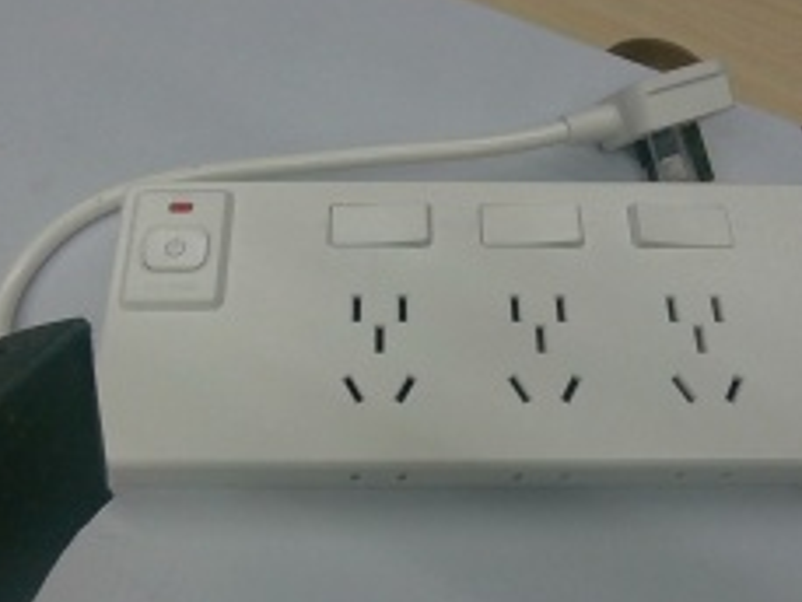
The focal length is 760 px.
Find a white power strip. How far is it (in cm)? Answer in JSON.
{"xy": [372, 334], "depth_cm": 20.8}
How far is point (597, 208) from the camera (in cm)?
22.5
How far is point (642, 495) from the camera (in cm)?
21.5
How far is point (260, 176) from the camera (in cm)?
24.7
